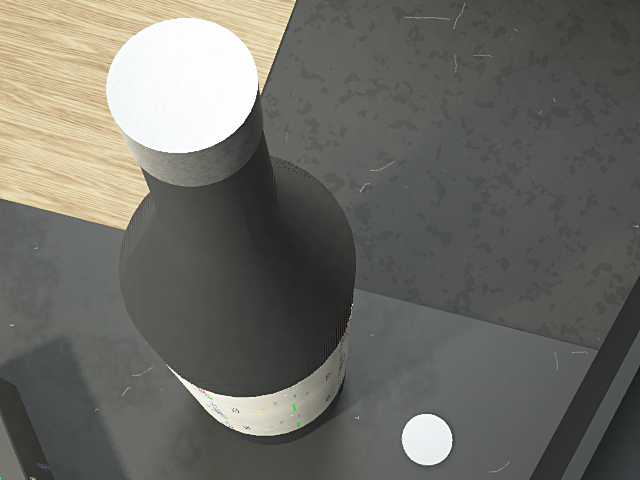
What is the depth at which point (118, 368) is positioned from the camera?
46.2 centimetres

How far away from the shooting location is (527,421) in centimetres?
45.2

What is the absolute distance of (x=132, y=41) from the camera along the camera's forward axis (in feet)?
0.591

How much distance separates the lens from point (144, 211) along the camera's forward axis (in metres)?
0.258

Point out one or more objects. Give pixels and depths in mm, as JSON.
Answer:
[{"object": "bottle", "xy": [229, 238], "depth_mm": 220}]

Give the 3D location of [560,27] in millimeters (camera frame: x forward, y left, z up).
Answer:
(529, -142, 126)

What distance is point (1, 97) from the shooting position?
1408mm

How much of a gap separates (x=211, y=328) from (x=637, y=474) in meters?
0.278

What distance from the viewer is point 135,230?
0.265 meters

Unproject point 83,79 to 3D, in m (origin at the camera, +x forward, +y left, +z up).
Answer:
(1.417, 0.375, 0.255)

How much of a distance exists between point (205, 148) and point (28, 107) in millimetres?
1318

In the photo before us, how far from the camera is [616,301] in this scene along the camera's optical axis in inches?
18.66

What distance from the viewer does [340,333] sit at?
0.302 m

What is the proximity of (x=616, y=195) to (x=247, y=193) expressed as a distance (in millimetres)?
341

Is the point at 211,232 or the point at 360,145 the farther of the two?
the point at 360,145

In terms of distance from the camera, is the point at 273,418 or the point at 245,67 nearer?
the point at 245,67

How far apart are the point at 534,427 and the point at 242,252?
270 millimetres

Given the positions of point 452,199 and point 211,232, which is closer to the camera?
point 211,232
